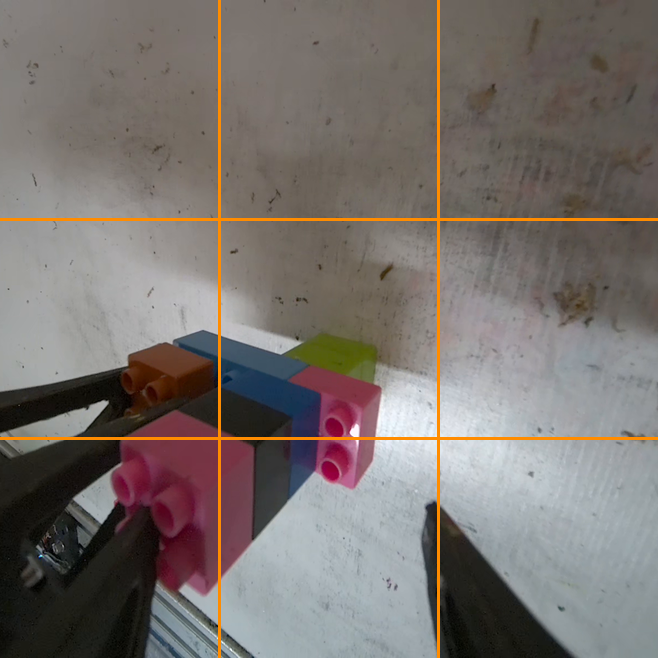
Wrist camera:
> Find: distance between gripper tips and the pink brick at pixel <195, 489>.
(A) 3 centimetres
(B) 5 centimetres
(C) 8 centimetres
A
